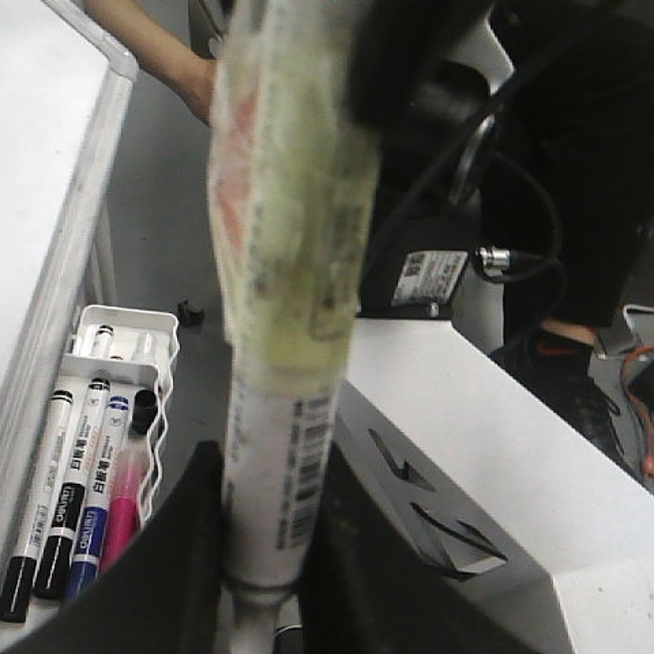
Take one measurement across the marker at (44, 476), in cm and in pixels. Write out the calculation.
Actual size ~ 13.9 cm
Opposite edges: (9, 622), (66, 391)
Apparent size = sqrt((66 - 9)**2 + (622 - 391)**2) = 238 px
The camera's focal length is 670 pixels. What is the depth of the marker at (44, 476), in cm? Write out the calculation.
Distance = focal length * actual size / apparent size = 670 * 13.9 / 238 = 39.1 cm
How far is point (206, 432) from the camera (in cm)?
126.1
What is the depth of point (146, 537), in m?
0.082
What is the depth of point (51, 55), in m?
0.385
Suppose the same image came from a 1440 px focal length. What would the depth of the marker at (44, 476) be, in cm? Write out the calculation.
Distance = focal length * actual size / apparent size = 1440 * 13.9 / 238 = 84.1 cm
